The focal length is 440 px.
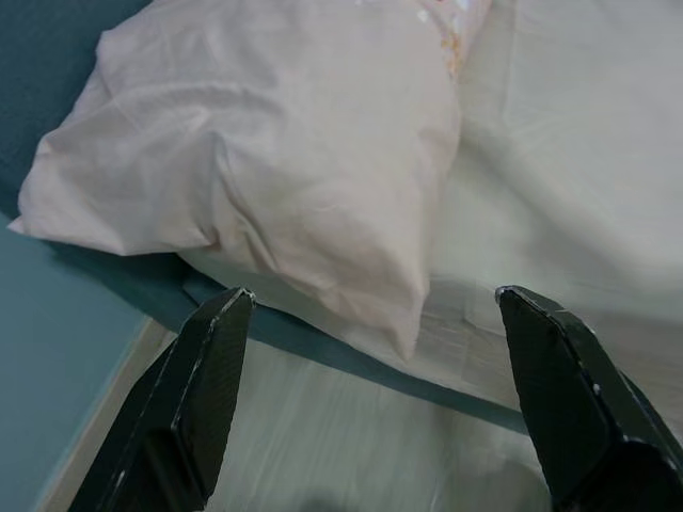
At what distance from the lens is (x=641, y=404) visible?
69 mm

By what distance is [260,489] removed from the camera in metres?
0.671

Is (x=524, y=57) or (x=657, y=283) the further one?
(x=524, y=57)

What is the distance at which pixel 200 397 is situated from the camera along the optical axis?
7.6 cm

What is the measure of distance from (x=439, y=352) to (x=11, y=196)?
0.437m

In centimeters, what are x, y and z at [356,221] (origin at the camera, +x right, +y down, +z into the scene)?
(0.8, -2.4, 30.9)

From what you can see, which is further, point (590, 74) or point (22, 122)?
point (590, 74)

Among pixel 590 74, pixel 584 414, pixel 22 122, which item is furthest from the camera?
pixel 590 74

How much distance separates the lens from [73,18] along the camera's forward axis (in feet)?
1.267

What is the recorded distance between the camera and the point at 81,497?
6.0 centimetres

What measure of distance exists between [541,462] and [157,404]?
0.072 metres

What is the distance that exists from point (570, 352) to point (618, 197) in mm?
361

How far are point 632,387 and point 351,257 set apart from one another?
251 mm

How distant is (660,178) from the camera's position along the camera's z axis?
375 mm

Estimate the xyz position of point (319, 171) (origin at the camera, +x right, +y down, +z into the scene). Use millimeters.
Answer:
(-18, -59, 307)

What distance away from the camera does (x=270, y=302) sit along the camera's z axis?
53.3 cm

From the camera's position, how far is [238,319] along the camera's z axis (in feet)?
0.330

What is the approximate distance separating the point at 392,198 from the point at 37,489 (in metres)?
0.700

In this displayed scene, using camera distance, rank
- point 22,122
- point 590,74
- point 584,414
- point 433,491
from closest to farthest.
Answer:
point 584,414 → point 22,122 → point 590,74 → point 433,491

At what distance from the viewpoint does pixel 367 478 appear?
662mm

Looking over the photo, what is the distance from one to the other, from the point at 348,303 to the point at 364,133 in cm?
13.0

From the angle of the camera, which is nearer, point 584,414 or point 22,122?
point 584,414

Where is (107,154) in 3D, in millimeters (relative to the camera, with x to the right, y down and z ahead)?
(-193, -81, 351)
